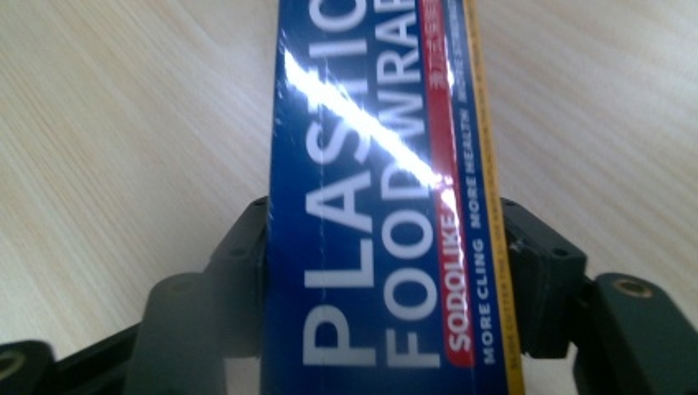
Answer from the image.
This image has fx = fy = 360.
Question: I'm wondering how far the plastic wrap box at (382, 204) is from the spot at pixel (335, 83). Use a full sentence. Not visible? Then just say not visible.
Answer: The estimated distance from the plastic wrap box at (382, 204) to the spot at pixel (335, 83) is 28 mm.

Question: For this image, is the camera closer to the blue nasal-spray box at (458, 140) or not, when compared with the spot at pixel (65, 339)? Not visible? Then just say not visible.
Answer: not visible

